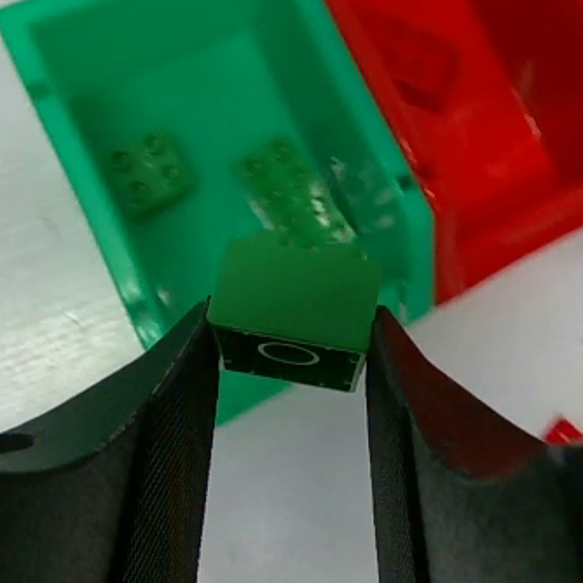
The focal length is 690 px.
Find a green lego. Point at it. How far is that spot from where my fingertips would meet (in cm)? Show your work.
Where the fingertips would meet: at (293, 317), depth ≈ 14.9 cm
Green lego: at (294, 309), depth ≈ 13.5 cm
Forward = object depth − fingertip depth = 13.5 − 14.9 = -1.4 cm
Right of the fingertips ≈ 0.1 cm
Down from the fingertips ≈ -0.3 cm
Straight-line distance = √(forward² + right² + down²) = √((-1.4)² + 0.1² + (-0.3)²) = 1.4 cm
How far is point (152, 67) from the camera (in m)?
0.34
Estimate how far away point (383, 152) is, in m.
0.27
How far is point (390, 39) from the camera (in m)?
0.35
